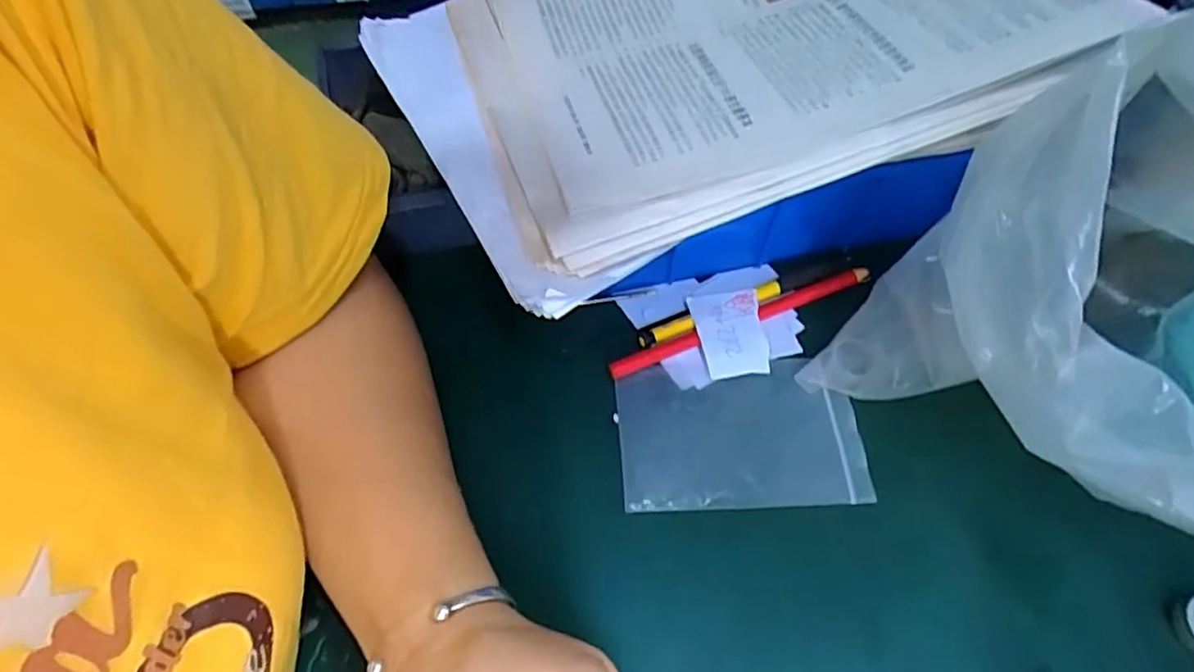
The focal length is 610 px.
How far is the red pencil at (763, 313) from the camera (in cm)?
35.1
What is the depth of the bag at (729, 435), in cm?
32.0
